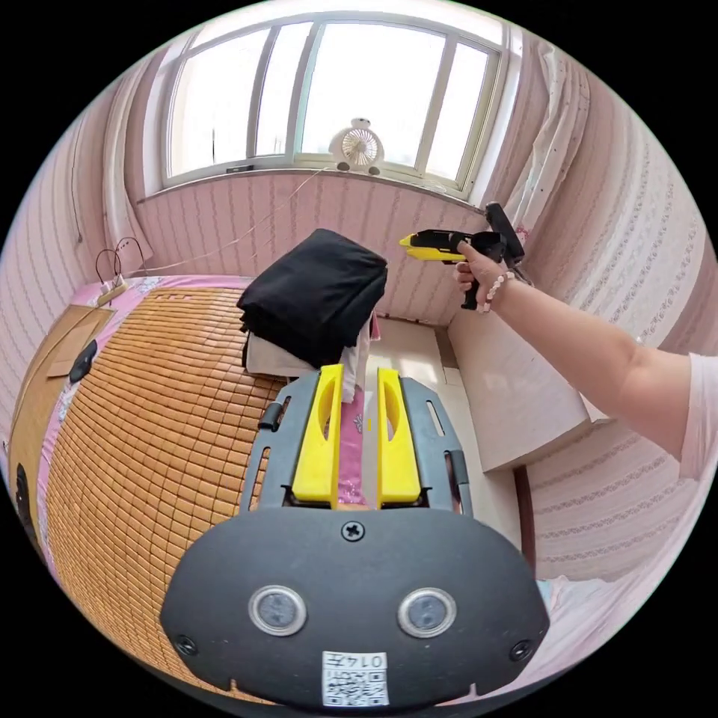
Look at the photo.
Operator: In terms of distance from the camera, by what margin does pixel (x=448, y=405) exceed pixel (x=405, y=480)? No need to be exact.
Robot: roughly 1.14m
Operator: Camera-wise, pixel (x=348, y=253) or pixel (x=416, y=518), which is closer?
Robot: pixel (x=416, y=518)
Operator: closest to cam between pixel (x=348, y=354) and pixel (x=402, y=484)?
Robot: pixel (x=402, y=484)
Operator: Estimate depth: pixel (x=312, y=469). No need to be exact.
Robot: roughly 0.07m
